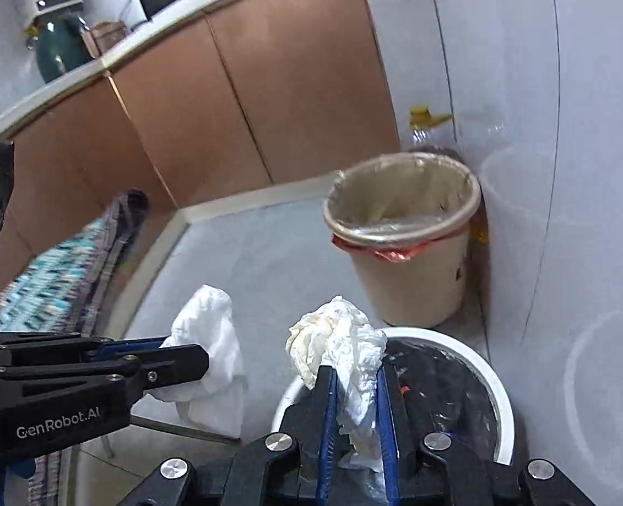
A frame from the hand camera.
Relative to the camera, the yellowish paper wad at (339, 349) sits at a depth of 12.2 centimeters.
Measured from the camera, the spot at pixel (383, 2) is 57.7 centimeters away.
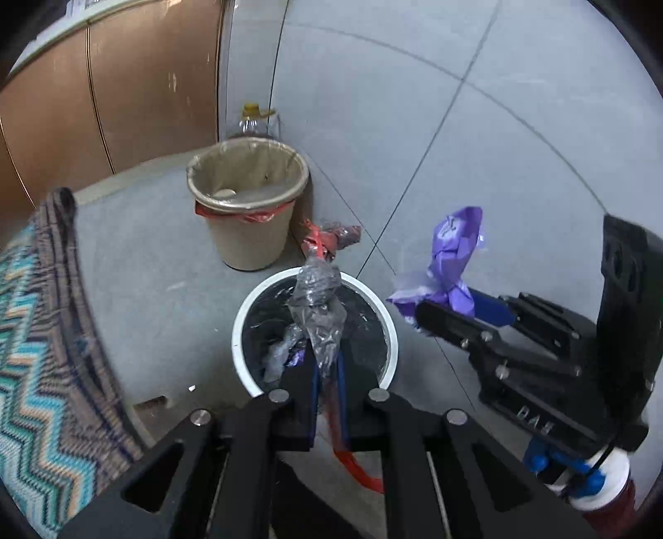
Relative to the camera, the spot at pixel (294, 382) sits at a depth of 8.9 centimeters.
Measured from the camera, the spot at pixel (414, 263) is 35.5 centimeters away.
